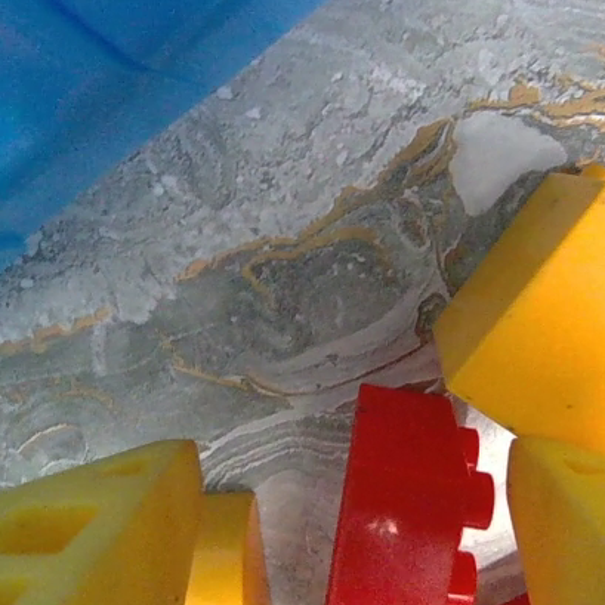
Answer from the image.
A puck slides from the blue bin at (43,30) horizontally toward the right border of the image. Will it go over the image's central vertical line?
=> yes
Suppose a half-photo thumbnail must include the yellow brick at (598,321). Which half, right or left, should it show?
=> right
I want a half-size crop that excludes the part of the blue bin at (43,30). Which half do I discard, right or left?
=> left
To push the yellow brick at (598,321) off the farther of the photo's left and right edges, which side of it do I poke, right or left?
=> right
